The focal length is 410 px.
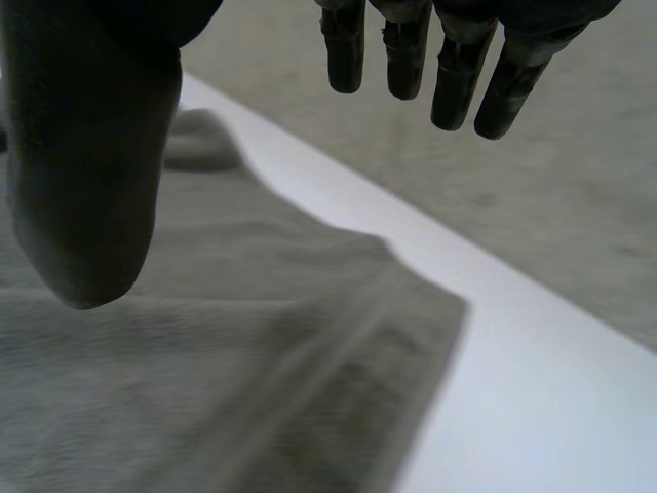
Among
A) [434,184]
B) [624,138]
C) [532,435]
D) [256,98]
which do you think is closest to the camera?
[532,435]

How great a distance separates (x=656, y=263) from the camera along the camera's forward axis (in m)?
0.55

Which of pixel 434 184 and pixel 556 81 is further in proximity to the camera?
pixel 434 184

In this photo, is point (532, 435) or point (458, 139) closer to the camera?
point (532, 435)

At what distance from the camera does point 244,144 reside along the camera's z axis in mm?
637

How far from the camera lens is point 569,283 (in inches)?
24.19

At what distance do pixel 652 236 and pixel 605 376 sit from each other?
0.717ft

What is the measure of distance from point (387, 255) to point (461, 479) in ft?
0.87

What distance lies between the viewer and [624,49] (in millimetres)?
514

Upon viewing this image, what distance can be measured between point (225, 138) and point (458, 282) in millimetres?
391

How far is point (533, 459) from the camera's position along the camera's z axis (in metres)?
0.35

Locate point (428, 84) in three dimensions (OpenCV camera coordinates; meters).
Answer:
(0.166, -0.254, 0.645)

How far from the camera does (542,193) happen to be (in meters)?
0.60

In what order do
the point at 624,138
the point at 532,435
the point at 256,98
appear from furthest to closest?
the point at 256,98 → the point at 624,138 → the point at 532,435

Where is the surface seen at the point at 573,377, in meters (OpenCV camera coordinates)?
(0.275, 0.149, 0.444)

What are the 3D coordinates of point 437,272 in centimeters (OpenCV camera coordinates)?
(14.7, 3.9, 52.9)

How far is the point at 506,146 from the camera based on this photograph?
61.1 cm

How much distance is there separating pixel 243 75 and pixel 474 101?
465 mm

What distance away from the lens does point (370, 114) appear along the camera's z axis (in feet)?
2.33

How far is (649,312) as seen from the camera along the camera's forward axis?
0.57 metres

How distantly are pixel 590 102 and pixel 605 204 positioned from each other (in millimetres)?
143

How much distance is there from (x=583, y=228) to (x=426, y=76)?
1.085ft

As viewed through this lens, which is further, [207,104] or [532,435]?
[207,104]
